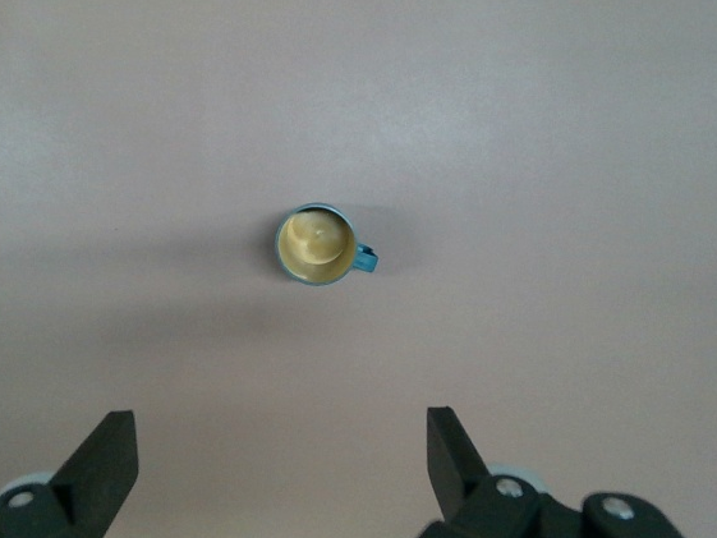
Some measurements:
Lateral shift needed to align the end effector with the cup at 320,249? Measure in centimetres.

1.9 cm to the right, approximately.

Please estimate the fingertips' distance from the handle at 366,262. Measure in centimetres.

The handle at 366,262 is 41.0 cm away.

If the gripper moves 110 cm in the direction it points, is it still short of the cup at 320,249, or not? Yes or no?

No.

